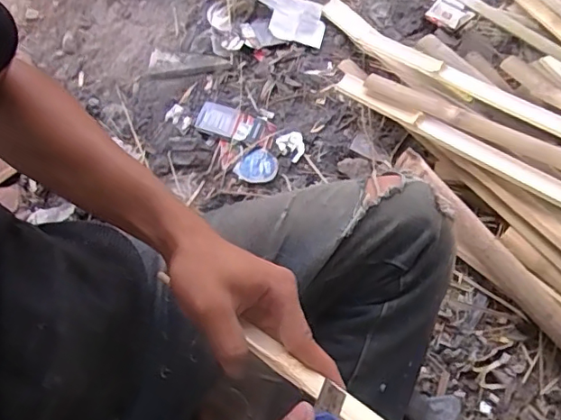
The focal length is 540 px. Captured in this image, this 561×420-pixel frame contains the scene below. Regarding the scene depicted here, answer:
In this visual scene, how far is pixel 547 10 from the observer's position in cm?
96.7

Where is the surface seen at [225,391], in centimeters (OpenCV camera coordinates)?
(-6.7, 22.3, 65.6)

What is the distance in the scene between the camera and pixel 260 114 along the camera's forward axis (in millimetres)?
944

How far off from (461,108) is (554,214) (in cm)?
20.8

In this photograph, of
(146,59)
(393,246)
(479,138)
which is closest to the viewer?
(393,246)

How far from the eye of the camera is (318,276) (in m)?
0.550

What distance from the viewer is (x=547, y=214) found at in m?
0.738

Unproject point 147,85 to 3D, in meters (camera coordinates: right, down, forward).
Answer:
(-0.243, -0.228, 0.980)

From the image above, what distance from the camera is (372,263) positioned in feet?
1.829

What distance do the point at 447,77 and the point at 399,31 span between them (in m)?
0.199

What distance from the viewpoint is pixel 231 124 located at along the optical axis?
930 millimetres

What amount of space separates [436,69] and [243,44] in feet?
1.135

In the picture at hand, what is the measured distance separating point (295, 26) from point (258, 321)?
0.737 m

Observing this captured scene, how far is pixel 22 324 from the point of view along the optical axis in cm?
41.8

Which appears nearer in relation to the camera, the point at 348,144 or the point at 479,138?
the point at 479,138

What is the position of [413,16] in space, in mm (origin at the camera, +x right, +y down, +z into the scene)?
(251, -365, 1010)

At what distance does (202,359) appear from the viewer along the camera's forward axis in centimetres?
52.8

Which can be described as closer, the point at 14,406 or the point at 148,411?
the point at 14,406

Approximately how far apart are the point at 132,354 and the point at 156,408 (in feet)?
0.181

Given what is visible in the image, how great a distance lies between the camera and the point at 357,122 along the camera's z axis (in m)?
0.927

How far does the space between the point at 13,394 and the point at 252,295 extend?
0.204 metres

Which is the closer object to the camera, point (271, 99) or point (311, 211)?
point (311, 211)

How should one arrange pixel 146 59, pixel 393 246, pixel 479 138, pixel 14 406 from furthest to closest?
pixel 146 59, pixel 479 138, pixel 393 246, pixel 14 406
